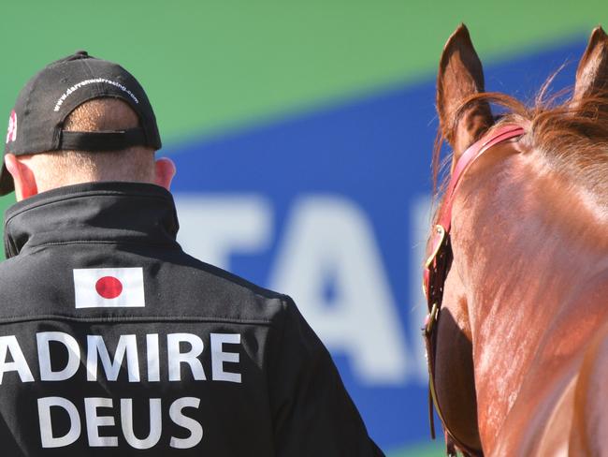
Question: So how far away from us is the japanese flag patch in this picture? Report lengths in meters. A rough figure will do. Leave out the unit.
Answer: 1.7

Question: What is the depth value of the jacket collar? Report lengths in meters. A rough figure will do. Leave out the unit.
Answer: 1.7

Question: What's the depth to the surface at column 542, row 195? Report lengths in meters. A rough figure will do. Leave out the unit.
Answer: 1.9

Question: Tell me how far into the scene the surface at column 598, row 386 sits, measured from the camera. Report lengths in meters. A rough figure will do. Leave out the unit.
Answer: 1.5

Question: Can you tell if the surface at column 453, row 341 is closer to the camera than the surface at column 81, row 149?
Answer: No

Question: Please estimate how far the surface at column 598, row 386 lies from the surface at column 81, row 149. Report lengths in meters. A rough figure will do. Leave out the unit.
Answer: 0.6

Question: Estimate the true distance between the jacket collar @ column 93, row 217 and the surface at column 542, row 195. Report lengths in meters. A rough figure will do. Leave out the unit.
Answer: 0.6

